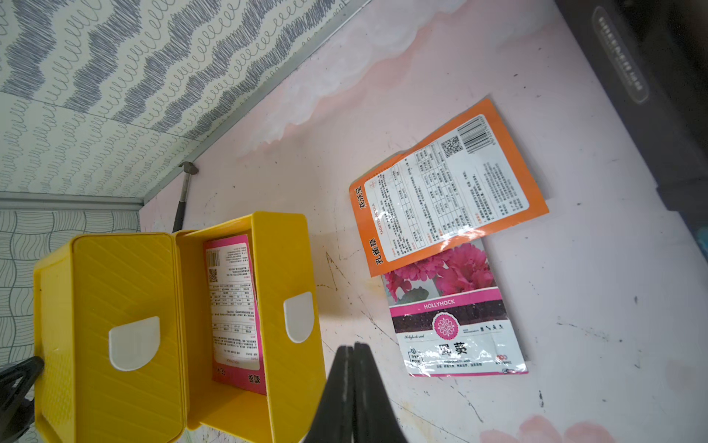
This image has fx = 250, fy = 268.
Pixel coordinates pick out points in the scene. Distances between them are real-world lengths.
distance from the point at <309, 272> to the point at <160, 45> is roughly 353mm
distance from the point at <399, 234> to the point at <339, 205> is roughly 97mm
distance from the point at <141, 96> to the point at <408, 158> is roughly 445mm
